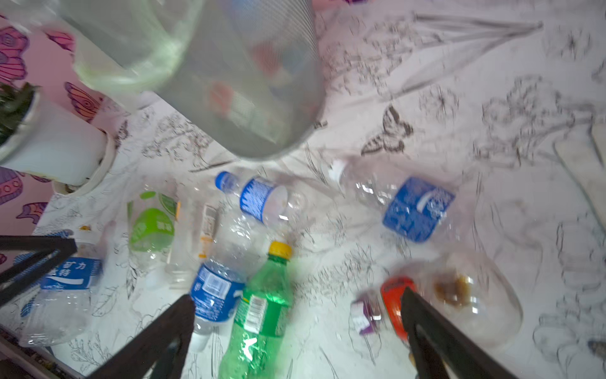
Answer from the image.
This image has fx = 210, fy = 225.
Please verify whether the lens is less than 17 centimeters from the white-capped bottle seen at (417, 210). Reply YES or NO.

NO.

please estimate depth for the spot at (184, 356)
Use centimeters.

8.9 centimeters.

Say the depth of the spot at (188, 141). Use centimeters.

44.3 centimeters.

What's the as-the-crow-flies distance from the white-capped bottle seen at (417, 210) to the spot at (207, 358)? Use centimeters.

31.8 centimeters.

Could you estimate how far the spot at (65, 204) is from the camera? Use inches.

19.2 inches.

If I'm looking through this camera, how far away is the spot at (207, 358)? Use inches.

11.3 inches.

